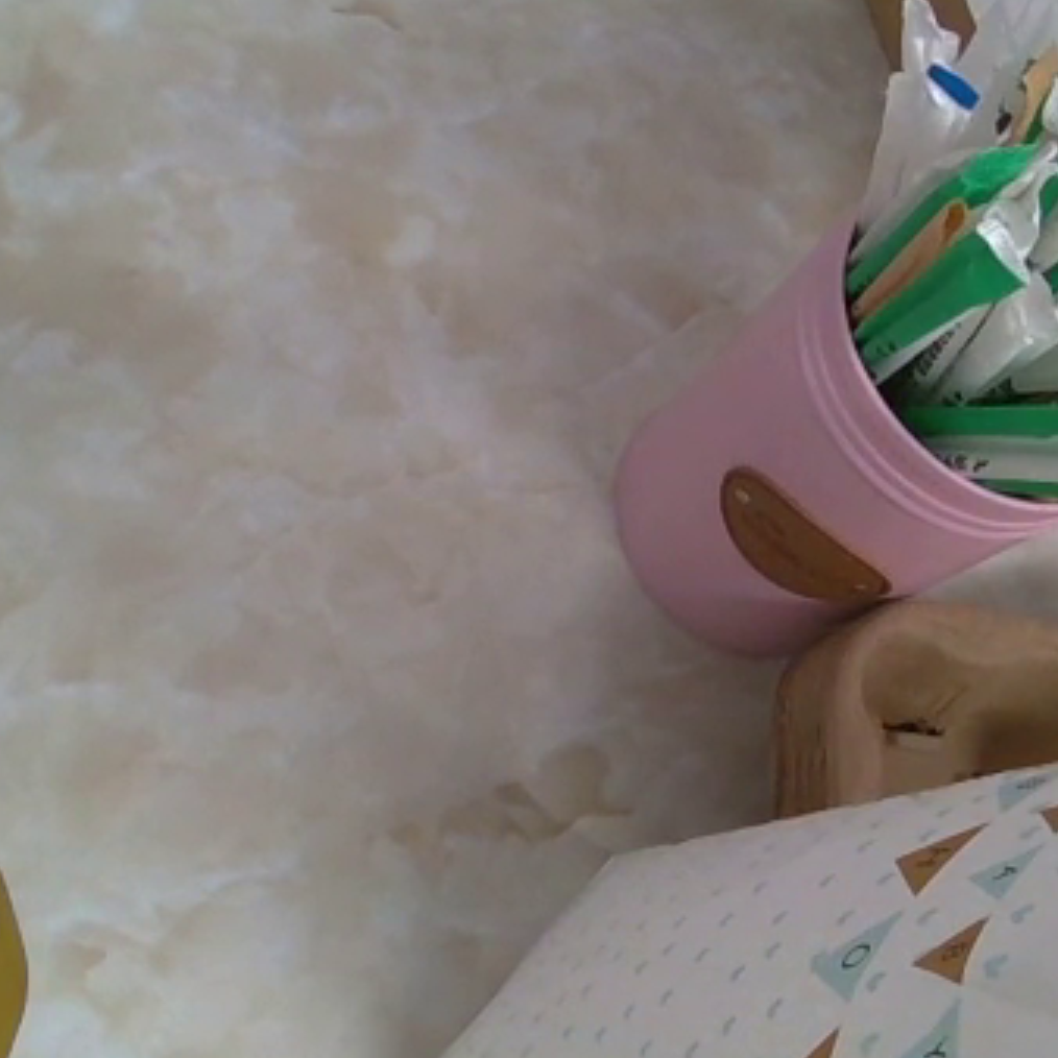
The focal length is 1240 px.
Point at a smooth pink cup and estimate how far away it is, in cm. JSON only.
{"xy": [777, 505], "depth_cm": 35.1}
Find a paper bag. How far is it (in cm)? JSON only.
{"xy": [834, 1018], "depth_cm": 17.3}
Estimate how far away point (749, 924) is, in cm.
22.7
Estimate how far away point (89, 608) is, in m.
0.371
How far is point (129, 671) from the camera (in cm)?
36.8
